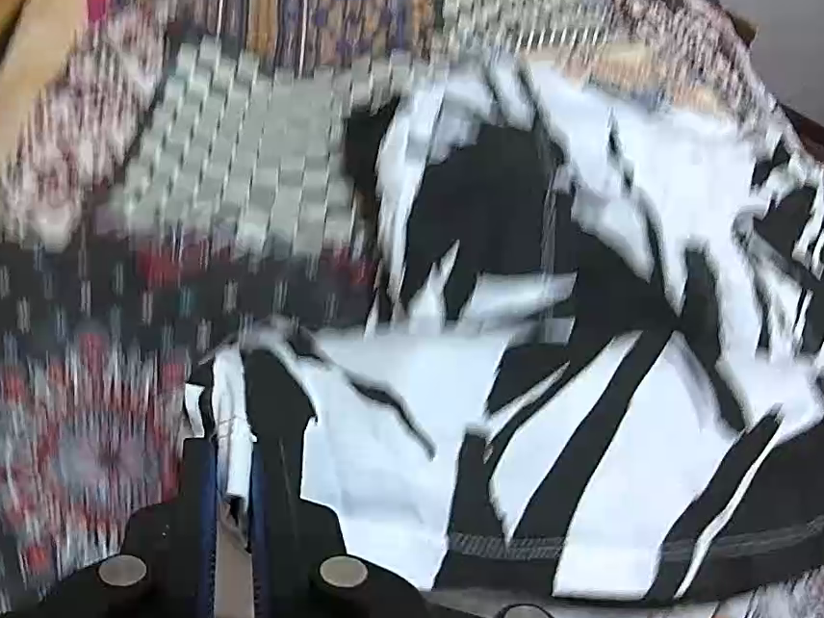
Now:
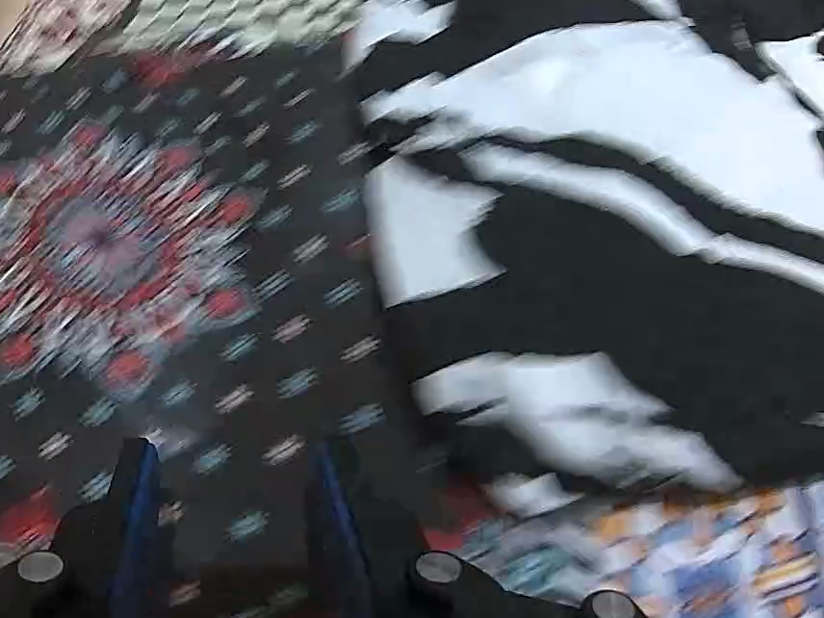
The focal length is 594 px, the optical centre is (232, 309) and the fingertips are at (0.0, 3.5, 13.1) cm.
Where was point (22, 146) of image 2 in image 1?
[30, 346]
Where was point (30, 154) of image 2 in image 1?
[38, 357]
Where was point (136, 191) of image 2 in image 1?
[137, 408]
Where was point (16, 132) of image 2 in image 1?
[26, 330]
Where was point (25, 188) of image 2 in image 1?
[34, 394]
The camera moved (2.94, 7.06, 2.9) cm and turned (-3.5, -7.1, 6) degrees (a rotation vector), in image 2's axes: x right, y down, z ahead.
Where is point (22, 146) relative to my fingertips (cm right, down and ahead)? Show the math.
Same point in image 1: (30, 346)
Lens distortion: too large to triangulate
Estimated depth: about 21.3 cm
Right of the camera: about -8.1 cm
Down from the camera: about -6.3 cm
From the fingertips = (right, down, depth) - fingertips = (-8.1, -6.3, 21.3) - (0.0, 3.5, 13.1) = (-8.1, -9.8, 8.2) cm
Between the fingers? no
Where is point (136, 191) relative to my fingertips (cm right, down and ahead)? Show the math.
Same point in image 1: (137, 408)
Lens distortion: small
Corrected for the turn = (137, 408) rotated by (3.5, 7.1, -6) degrees = (221, 376)
Shift in y = 376 - 191 = 185 px
Pixels from centre = 376 - 309 = 67 px
Depth = (focal length * move down - pixels from centre * move ahead) / shift = (594 * 7.06 - 67 * 2.9) / 185 = (4193.64 - 194.3) / 185 = 3999.34 / 185 = 21.6 cm
Right of the camera: about -3.6 cm
Down from the camera: about -4.4 cm
From the fingertips = (right, down, depth) - fingertips = (-3.6, -4.4, 21.6) - (0.0, 3.5, 13.1) = (-3.6, -7.9, 8.5) cm
Between the fingers? no
